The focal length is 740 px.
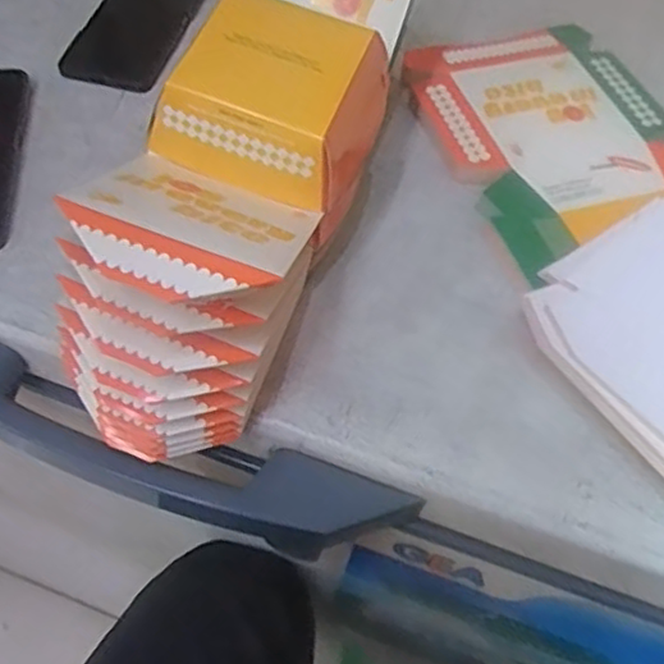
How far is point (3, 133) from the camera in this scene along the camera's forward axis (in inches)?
20.05

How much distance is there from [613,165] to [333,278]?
21.7 cm

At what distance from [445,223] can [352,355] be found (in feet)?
0.404

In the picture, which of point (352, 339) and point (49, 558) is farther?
point (49, 558)

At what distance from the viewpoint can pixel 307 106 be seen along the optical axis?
0.379 m

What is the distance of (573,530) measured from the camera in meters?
0.406

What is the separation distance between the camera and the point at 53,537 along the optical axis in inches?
45.61

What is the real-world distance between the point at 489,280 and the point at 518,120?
0.142 metres

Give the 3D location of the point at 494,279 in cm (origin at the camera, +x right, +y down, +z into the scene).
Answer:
(10.4, -3.4, 48.1)

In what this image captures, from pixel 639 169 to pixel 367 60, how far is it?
9.03 inches

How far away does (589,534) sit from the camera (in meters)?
0.405

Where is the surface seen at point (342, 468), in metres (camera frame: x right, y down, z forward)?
(0.005, 0.078, 0.423)

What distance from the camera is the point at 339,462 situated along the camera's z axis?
0.420 metres

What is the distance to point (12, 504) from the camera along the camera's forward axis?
111.5 centimetres

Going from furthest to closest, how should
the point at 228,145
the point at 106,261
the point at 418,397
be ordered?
the point at 418,397
the point at 228,145
the point at 106,261

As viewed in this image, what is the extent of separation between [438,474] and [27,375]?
0.263 m

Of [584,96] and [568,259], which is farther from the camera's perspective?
[584,96]

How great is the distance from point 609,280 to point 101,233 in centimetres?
30.3

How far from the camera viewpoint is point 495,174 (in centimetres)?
51.5

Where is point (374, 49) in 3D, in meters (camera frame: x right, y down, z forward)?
(0.023, -0.160, 0.415)

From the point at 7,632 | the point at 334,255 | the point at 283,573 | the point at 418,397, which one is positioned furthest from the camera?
the point at 7,632

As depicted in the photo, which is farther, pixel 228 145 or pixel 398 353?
pixel 398 353

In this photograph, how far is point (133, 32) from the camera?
59.1cm
